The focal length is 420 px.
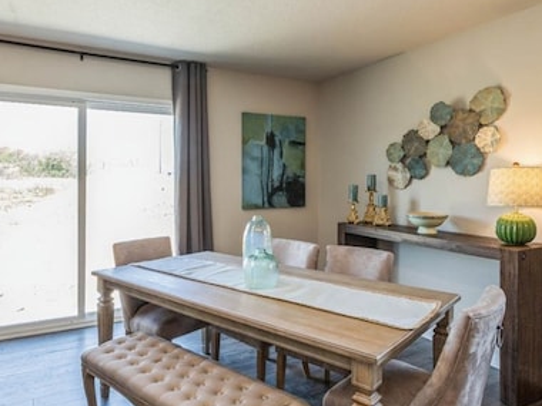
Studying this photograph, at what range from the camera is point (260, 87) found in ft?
14.4

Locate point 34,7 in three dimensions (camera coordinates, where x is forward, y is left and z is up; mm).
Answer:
(2659, 1535, 1275)

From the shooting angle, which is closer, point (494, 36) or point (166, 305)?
point (166, 305)

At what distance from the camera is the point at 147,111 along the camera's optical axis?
3951mm

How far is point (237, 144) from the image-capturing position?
4270 mm

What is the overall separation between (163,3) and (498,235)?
2539 mm

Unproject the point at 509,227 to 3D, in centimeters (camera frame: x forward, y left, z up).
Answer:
(250, -143, -14)

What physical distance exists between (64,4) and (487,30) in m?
2.87

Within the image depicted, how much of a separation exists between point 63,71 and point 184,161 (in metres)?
1.26

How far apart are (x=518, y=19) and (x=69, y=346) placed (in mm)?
4033

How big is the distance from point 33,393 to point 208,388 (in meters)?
1.52

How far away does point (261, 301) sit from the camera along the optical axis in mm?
1975

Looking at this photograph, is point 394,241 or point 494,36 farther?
point 394,241

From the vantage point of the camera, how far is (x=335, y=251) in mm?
2703

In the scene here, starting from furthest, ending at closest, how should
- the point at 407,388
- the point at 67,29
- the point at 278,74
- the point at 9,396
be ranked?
the point at 278,74 → the point at 67,29 → the point at 9,396 → the point at 407,388

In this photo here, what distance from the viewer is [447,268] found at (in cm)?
332

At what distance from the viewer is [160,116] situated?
13.2 feet

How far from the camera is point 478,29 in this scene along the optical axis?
2952 millimetres

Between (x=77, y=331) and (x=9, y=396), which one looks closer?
(x=9, y=396)

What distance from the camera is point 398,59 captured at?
363 cm

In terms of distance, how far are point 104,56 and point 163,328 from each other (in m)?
2.44

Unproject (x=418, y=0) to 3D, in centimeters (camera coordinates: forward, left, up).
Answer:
(253, -92, 127)

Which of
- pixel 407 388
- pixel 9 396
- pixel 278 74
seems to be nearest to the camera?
pixel 407 388
